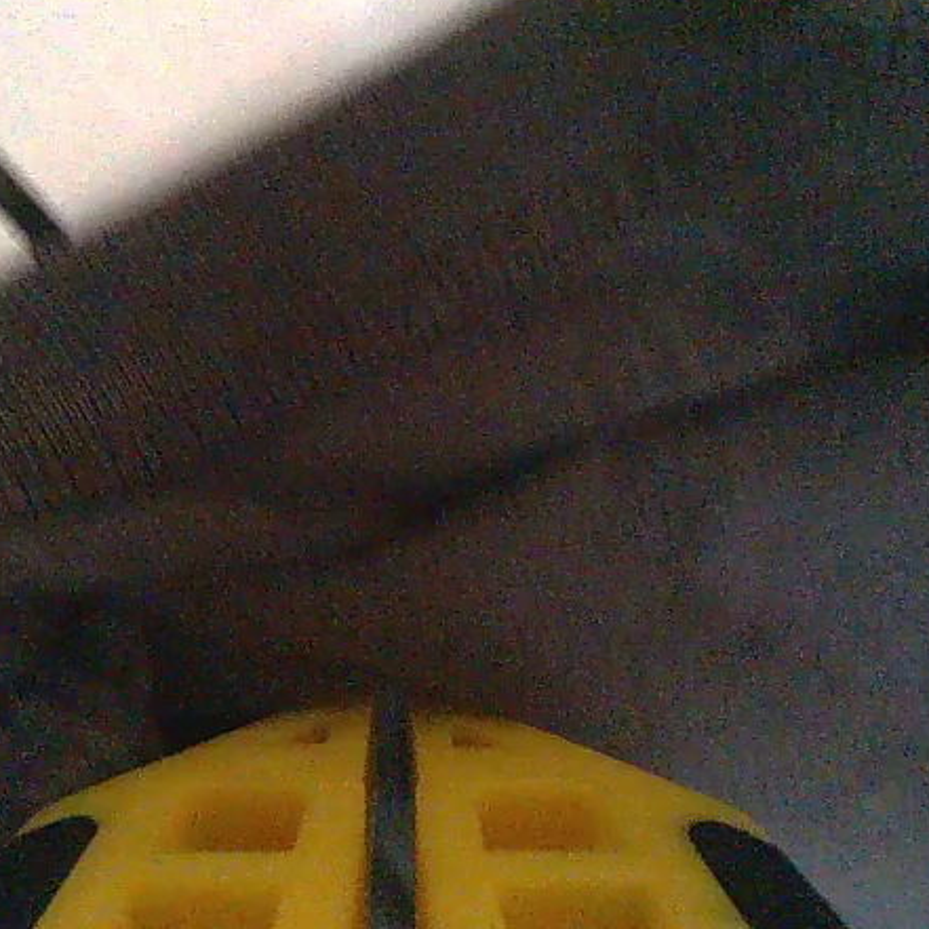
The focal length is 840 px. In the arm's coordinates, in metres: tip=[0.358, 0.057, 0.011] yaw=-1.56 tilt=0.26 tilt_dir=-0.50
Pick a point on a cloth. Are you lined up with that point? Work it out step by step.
Cloth: pixel (584, 386)
Going straight down, the gripper lands at: (386, 718)
Error right in the image ≈ 0.021 m
Error up in the image ≈ 0.038 m
Image right, in the arm's axes = (cos(yaw), sin(yaw)) = (cos(-1.56), sin(-1.56)) = (0.011, -1.000)
Image up, in the arm's axes = (-sin(yaw), cos(yaw)) = (1.000, 0.011)
Move = error right × image right + error up × image up = 0.021 × (0.011, -1.000) + 0.038 × (1.000, 0.011) = (0.038, -0.021) m
Target = tip + move = (0.358, 0.057) + (0.038, -0.021) = (0.396, 0.036) m
Length of the move = √(0.038² + (-0.021)²) = 0.043 m
Lined up (within 0.02 m)? 0.043 ≥ 0.02, so no
